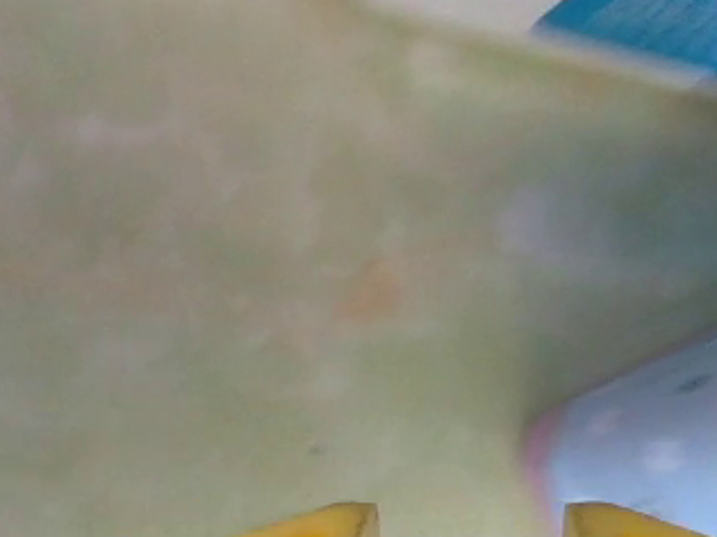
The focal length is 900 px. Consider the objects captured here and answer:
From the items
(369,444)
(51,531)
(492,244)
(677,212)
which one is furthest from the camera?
(677,212)

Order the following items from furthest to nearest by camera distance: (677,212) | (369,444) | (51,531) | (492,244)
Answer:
(677,212), (492,244), (369,444), (51,531)

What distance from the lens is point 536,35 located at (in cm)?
19.8

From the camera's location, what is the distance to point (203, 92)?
0.184 m

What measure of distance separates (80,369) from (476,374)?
7.8 centimetres

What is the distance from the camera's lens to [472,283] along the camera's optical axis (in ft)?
0.638

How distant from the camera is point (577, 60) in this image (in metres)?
0.209

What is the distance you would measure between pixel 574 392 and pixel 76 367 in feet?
0.337

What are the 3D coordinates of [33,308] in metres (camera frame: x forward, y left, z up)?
(0.164, 0.056, -0.007)

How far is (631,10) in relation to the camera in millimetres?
181

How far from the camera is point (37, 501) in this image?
158 millimetres

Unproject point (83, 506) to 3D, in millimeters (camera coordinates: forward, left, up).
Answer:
(160, 46, -40)

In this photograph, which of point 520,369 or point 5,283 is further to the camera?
point 520,369

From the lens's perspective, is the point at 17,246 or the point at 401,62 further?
the point at 401,62

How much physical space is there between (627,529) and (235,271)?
11.0cm

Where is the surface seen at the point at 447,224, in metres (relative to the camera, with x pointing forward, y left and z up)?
(0.196, -0.020, 0.010)

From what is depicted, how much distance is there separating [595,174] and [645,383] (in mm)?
63

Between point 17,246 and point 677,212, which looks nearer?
point 17,246

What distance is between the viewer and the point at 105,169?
17.4 cm

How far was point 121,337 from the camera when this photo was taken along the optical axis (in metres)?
0.168

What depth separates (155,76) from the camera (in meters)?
0.182

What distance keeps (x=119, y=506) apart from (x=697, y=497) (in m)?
0.097

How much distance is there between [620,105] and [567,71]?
0.055 feet
